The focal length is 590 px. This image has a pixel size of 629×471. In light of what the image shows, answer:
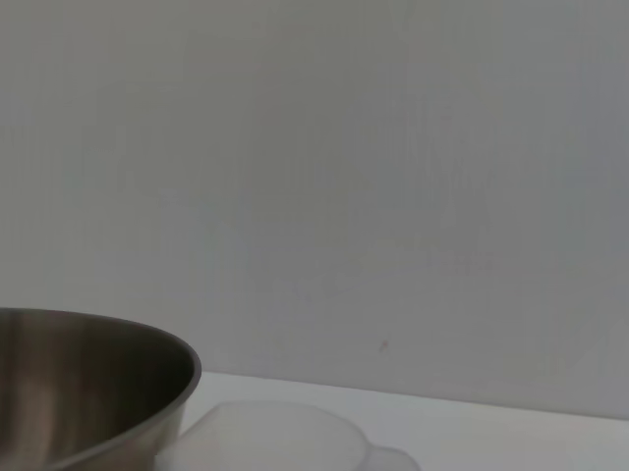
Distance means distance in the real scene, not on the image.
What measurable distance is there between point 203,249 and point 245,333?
0.078 m

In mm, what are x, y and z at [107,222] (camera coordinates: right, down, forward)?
(-180, -12, 504)

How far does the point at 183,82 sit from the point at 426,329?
272 millimetres

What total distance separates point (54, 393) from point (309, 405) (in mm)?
201

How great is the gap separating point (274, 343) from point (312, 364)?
0.035m

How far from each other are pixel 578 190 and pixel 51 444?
0.373m

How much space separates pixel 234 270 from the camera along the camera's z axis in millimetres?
490

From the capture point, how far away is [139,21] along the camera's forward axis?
1.522ft

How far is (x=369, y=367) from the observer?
1.586 ft

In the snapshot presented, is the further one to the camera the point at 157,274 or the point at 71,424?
the point at 157,274

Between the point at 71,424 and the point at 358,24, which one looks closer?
the point at 71,424

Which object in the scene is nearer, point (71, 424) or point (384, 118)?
point (71, 424)

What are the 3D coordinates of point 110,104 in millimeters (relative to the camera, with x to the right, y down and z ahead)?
(-169, -107, 481)

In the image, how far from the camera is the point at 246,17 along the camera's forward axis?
450 millimetres

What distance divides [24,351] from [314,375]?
0.242m

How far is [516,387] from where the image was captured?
1.525 feet

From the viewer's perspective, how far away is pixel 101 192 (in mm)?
499

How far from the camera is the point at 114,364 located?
0.298m

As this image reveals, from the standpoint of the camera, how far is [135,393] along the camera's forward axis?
0.290 m

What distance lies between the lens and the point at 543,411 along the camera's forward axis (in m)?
0.463

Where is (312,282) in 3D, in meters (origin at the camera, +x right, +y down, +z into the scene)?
(-0.007, 0.037, 0.480)
